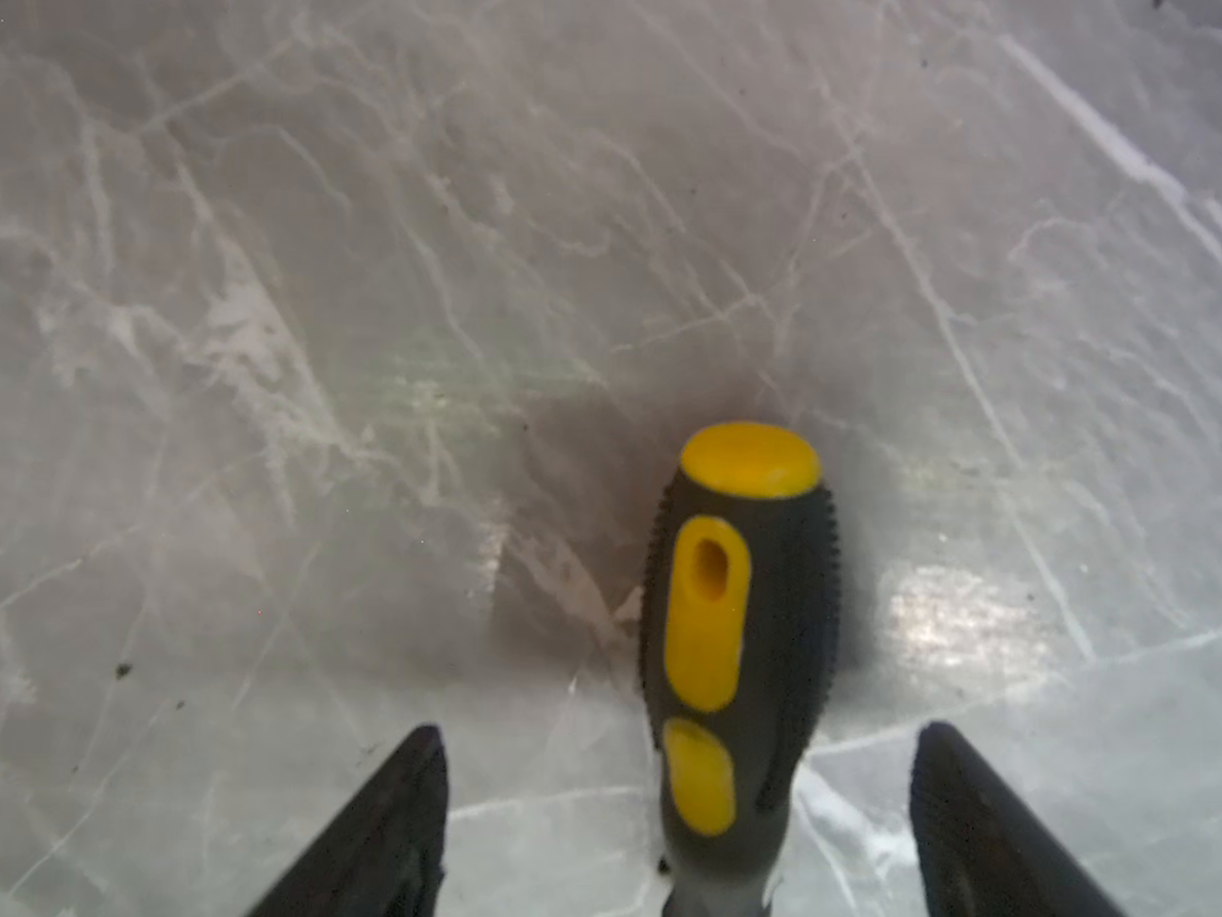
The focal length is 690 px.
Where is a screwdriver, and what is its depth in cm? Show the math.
Position in the image: (740, 621)
Edges: (647, 704), (817, 719)
Size in pixels = √((817 − 647)² + (719 − 704)²) = 171 px
Real size ≈ 2.2 cm
Depth = focal length × real size / size in pixels = 690 × 2.2 / 171 = 8.9 cm
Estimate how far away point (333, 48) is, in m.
0.093
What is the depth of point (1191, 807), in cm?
11.5
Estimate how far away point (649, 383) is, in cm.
10.2
